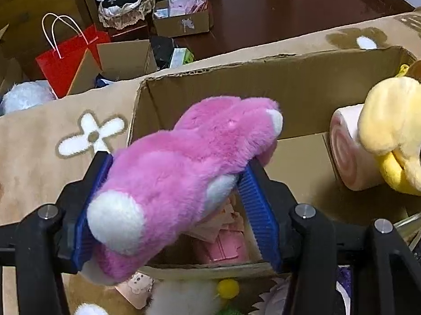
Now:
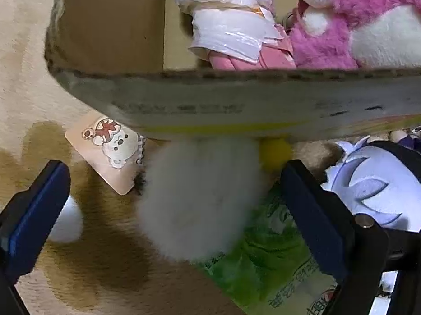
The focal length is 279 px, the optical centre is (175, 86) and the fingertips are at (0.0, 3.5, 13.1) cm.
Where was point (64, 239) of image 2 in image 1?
out of view
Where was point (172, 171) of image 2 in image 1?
[165, 297]
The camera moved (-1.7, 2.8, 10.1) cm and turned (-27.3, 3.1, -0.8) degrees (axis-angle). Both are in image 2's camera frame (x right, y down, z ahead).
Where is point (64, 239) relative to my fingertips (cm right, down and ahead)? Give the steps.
In image 1: out of view, so can't triangulate
Depth by eye ≈ 13.6 cm
Right of the camera ≈ -6.5 cm
Down from the camera ≈ 9.0 cm
From the fingertips = (right, down, depth) - fingertips = (-6.5, 9.0, 13.6) - (0.0, 3.5, 13.1) = (-6.5, 5.5, 0.5) cm
Would the fingertips close on that exact spot? no
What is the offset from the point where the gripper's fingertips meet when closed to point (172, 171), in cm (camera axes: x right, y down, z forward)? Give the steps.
In image 1: (165, 297)
Lens distortion: too large to triangulate
Depth by eye ≈ 10.3 cm
Right of the camera ≈ -0.1 cm
Down from the camera ≈ 3.3 cm
From the fingertips = (right, down, depth) - fingertips = (-0.1, 3.3, 10.3) - (0.0, 3.5, 13.1) = (-0.1, -0.2, -2.8) cm
Would the fingertips close on that exact spot? maybe
